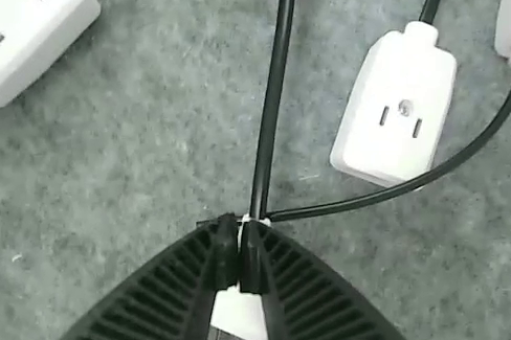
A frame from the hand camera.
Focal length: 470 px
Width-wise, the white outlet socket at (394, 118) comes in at 3 cm.
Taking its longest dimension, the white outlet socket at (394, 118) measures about 6 cm.
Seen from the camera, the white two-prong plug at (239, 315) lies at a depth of 14 cm.
